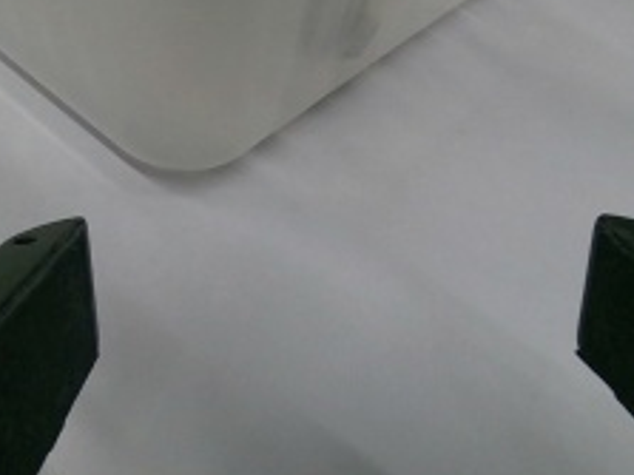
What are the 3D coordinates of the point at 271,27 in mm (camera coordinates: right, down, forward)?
(-10, -45, 128)

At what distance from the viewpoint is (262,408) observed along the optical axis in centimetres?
13.6

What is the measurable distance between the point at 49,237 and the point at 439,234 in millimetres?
117

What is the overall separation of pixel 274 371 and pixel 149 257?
4.2 centimetres

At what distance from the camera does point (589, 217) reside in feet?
0.644

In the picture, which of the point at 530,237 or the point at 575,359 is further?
the point at 530,237

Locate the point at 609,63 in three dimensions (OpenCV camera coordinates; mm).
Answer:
(120, -71, 255)

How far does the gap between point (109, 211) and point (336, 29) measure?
0.248ft

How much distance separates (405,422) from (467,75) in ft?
0.452

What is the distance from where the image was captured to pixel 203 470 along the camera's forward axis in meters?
0.125

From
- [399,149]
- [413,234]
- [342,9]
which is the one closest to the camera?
[342,9]

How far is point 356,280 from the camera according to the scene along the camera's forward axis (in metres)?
0.161

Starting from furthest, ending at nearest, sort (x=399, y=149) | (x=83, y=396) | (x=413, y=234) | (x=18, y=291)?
(x=399, y=149), (x=413, y=234), (x=83, y=396), (x=18, y=291)

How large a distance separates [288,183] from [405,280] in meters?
0.042

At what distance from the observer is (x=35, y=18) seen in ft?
0.477

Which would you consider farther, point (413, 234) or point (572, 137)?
point (572, 137)

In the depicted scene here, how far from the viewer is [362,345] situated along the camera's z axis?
15.1cm

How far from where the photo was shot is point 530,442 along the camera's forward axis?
0.146 meters

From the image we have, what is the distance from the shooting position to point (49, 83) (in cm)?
16.5

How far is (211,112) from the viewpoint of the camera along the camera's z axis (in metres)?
0.136

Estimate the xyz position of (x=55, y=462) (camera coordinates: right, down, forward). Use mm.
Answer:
(-51, 43, 119)

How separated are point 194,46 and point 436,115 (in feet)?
0.367

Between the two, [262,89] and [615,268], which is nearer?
[615,268]
